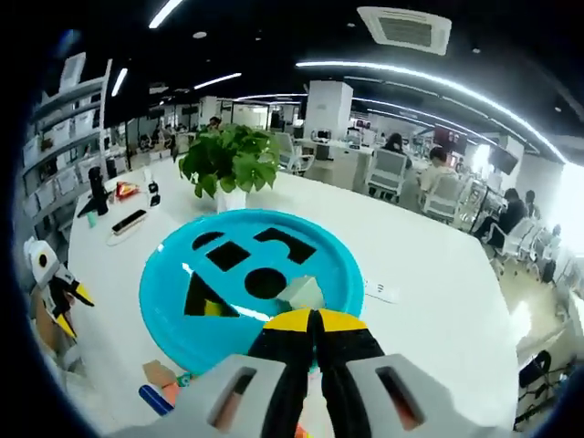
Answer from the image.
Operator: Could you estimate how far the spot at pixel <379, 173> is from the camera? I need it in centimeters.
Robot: roughly 243.2 cm
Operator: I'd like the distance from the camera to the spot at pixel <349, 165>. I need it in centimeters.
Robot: roughly 301.4 cm
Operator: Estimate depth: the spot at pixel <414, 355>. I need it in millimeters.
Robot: roughly 253 mm
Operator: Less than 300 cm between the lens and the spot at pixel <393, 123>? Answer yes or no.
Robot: no
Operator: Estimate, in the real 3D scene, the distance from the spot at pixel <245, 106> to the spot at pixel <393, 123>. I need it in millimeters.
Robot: roughly 4488 mm
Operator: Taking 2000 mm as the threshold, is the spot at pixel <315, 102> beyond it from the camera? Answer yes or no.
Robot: yes
